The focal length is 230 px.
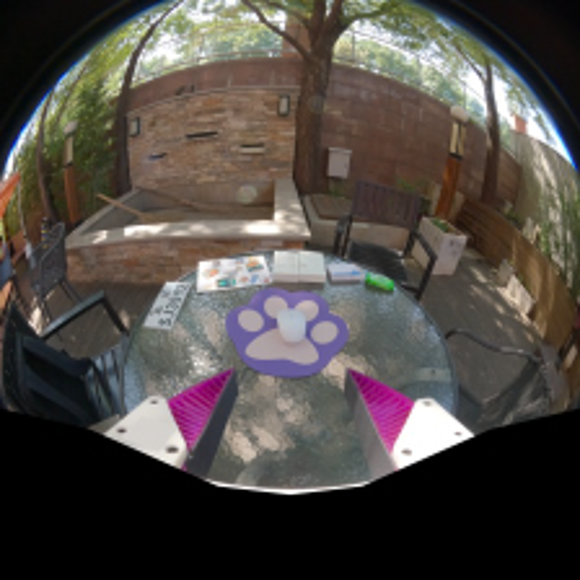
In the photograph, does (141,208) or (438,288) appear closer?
(438,288)

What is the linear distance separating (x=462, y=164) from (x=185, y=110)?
4.830 m

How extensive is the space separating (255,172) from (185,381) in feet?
10.111

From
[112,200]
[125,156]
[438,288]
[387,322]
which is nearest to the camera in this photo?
[387,322]

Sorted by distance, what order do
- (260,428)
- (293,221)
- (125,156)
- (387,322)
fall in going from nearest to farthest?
(260,428)
(387,322)
(293,221)
(125,156)

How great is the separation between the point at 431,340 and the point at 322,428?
369 millimetres

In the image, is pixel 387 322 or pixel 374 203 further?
pixel 374 203

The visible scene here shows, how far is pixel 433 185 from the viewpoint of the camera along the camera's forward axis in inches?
119.32

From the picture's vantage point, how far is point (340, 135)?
2722 millimetres

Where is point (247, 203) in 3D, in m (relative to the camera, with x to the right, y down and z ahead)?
(-0.633, -1.267, 3.138)

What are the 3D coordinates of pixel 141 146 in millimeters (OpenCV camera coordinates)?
(-2246, -2152, 2285)

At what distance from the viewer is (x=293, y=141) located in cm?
258.7

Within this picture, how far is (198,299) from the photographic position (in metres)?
0.559

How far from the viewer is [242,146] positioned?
257.1 cm

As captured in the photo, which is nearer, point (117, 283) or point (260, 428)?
point (260, 428)

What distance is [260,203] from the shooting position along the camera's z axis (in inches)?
123.69

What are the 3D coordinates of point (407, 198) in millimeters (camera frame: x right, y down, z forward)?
(803, -623, 1308)

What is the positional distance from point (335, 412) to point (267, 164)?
3.137 metres

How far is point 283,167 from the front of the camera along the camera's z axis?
9.287 feet

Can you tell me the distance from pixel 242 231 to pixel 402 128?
10.642ft

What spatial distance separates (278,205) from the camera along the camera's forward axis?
1.924 meters

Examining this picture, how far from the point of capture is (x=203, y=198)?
3008 millimetres

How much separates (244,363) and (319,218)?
85.31 inches
